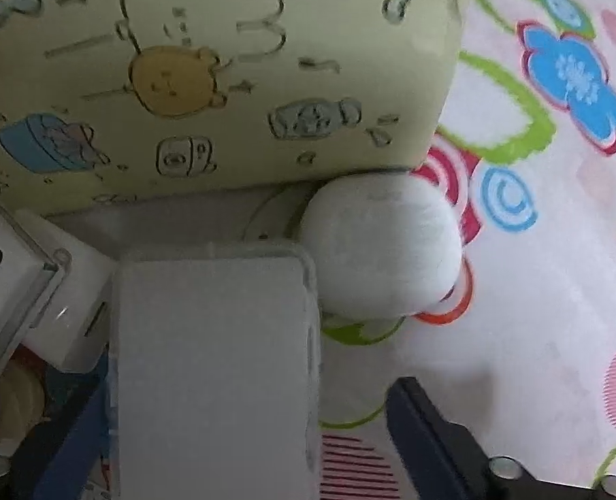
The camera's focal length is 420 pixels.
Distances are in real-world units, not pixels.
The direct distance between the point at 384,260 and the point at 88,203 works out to 10.2 cm.
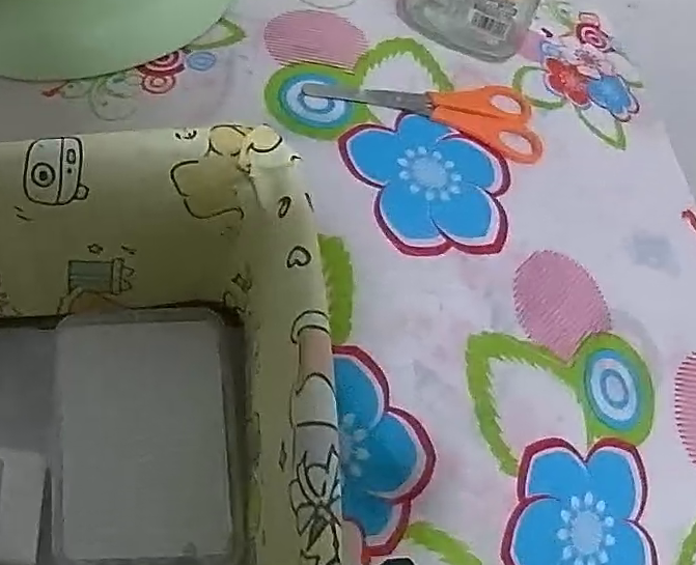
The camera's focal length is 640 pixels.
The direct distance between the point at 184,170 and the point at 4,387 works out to 11.4 cm.
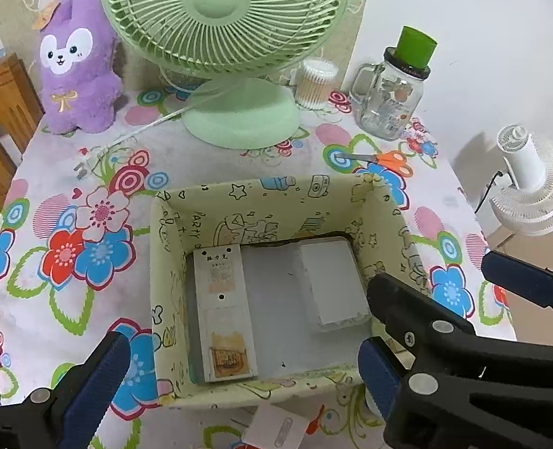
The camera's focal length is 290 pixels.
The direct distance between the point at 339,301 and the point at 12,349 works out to 33.9 cm.
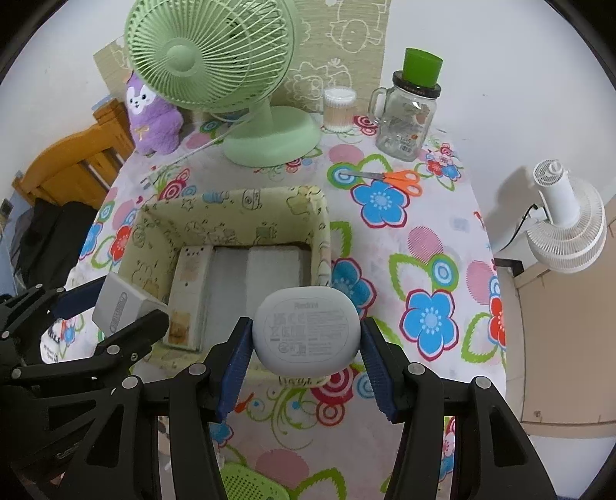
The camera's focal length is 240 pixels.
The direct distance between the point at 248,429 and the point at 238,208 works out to 22.8 cm.
